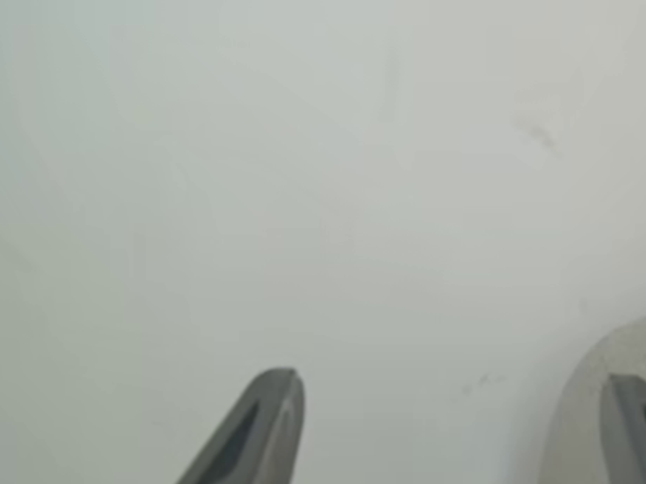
> Guess how far the spot at column 587, row 98 is from the lens. Measure in mm. A rough figure will do. Format: JSON
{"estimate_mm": 560}
> Can you tell if the spot at column 359, row 140 is closer to the camera than the spot at column 272, row 404? Format: JSON
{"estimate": false}
> Would you say the spot at column 559, row 357 sits under 830 millimeters away from the camera? Format: JSON
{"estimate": true}
> Would you say the spot at column 527, row 376 sits under 1000 millimeters away from the camera? Format: JSON
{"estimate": true}
> The spot at column 527, row 376 to the spot at column 421, row 385, how far (mm)? A rough figure will do. Format: JSON
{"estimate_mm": 95}
> If you stretched a string from the spot at column 359, row 140 straight to the spot at column 272, row 404, how long would it be (mm)? A rough figure will do. Format: JSON
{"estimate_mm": 510}
> Report the point-to-point distance between the spot at column 559, row 357 and the spot at column 587, row 98. Measure in mm. A rough figure will do. Format: JSON
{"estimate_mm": 221}
> I want to know how far the spot at column 81, row 338 is from the camera. Measure in mm. A rough figure will do. Format: JSON
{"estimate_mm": 685}
